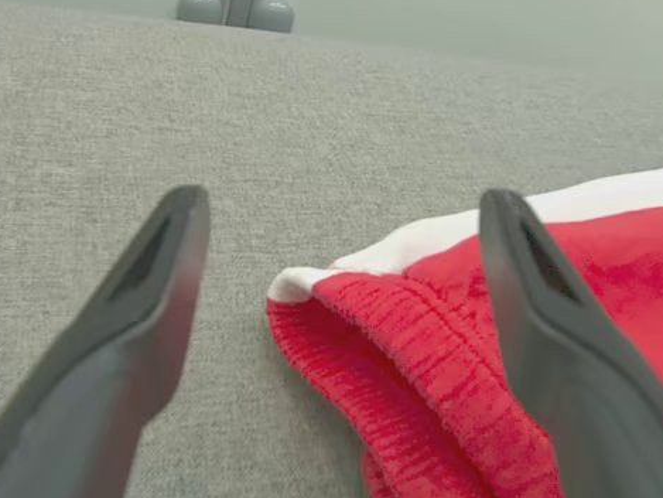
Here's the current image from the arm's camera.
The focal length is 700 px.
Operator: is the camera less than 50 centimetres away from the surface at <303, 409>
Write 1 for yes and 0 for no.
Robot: 1
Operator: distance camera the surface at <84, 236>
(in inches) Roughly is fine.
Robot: 8
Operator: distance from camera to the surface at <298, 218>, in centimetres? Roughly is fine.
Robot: 23
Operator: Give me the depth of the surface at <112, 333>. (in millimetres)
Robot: 77
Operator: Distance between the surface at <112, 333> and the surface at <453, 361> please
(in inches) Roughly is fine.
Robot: 3
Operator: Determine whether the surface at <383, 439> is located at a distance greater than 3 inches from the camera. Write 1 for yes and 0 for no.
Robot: 1
